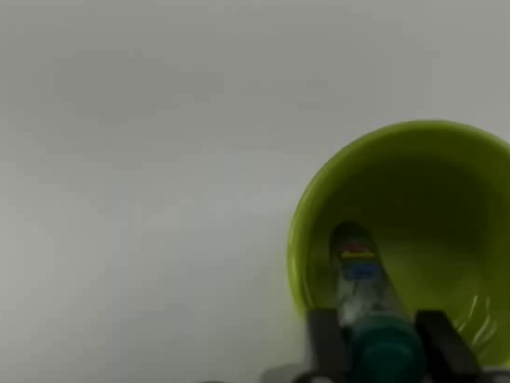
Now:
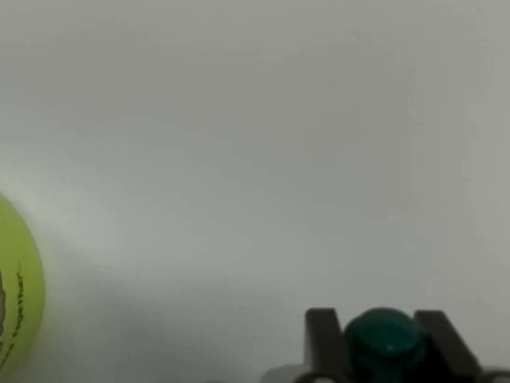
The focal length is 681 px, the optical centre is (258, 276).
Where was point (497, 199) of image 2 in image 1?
out of view
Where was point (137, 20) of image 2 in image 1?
[506, 50]
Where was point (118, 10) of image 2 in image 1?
[491, 47]
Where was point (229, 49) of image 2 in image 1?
out of view
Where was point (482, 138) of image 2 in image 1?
out of view
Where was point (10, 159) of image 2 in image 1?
hidden
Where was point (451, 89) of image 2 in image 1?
out of view
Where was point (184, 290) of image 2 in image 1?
out of view
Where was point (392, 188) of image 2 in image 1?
out of view
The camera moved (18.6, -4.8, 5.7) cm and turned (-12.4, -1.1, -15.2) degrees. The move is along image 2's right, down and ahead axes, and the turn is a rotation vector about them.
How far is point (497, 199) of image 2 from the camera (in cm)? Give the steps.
Same point in image 1: out of view, so can't triangulate
Depth ≈ 21.5 cm
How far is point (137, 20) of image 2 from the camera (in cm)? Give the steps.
Same point in image 1: (506, 50)
Lens distortion: small
Corrected for the turn = (506, 50) rotated by (12.4, 1.1, 15.2) degrees = (621, -44)
Disparity in x = 621 − 137 = 484 px
Pixels from centre = 621 − 258 = 363 px
Depth = (focal length × move right − pixels from centre × move ahead) / disparity = (681 × 18.6 − 363 × 5.7) / 484 = (12666.6 − 2069.1) / 484 = 10597.5 / 484 = 21.9 cm
